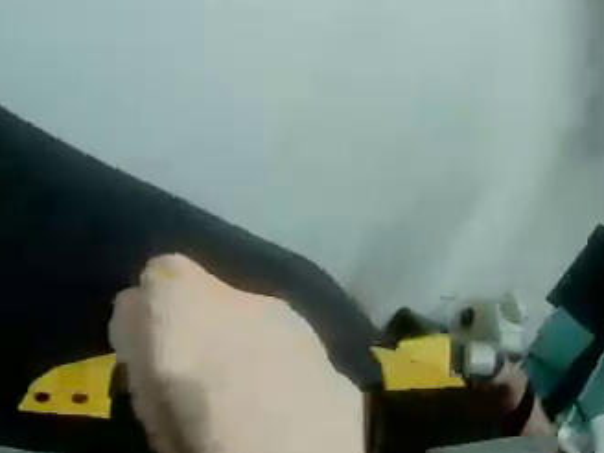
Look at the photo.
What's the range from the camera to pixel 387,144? 74.4 centimeters
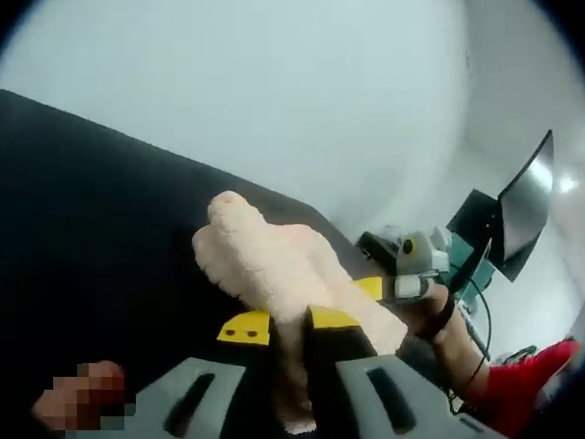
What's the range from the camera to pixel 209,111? 39.1 centimeters
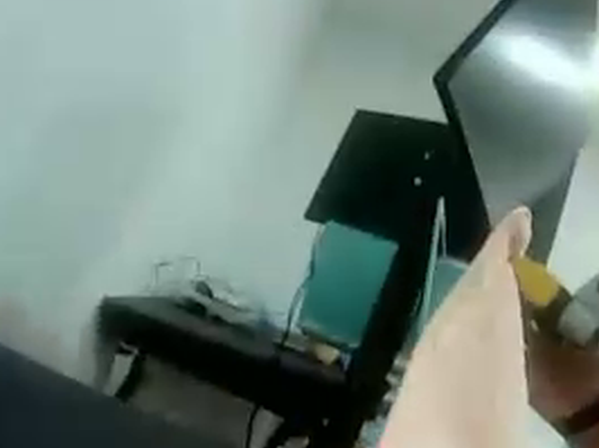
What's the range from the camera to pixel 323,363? 120.8 centimeters
